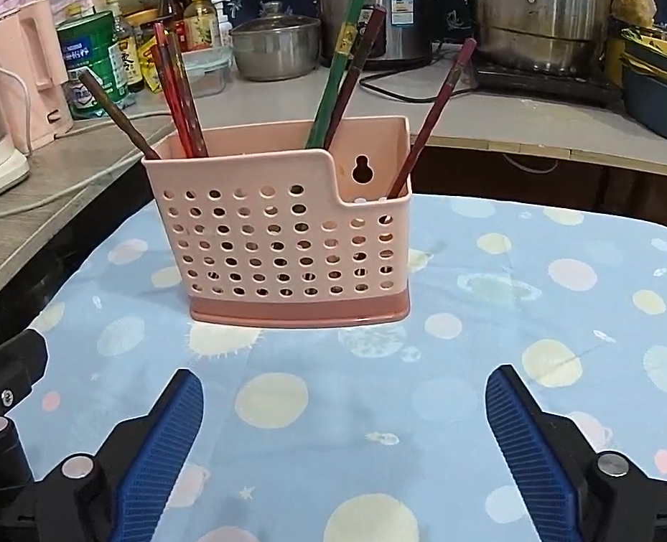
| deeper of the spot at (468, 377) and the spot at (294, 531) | spot at (468, 377) |
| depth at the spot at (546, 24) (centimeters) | 59.5 |
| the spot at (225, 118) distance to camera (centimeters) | 67.3 |
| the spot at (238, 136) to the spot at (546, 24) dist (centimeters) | 58.9 |
